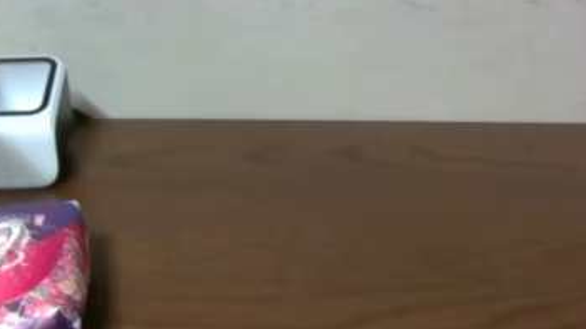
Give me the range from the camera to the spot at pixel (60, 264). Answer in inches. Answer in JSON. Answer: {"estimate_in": 11.0}
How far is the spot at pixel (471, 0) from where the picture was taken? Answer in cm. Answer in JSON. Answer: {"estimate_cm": 57.2}
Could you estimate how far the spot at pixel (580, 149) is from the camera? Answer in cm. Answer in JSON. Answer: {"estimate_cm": 57.9}
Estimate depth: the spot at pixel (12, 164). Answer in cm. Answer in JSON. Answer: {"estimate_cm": 44.0}
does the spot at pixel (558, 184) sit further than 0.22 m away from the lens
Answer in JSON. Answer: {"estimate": true}
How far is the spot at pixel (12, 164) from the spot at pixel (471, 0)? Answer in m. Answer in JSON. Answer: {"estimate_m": 0.463}
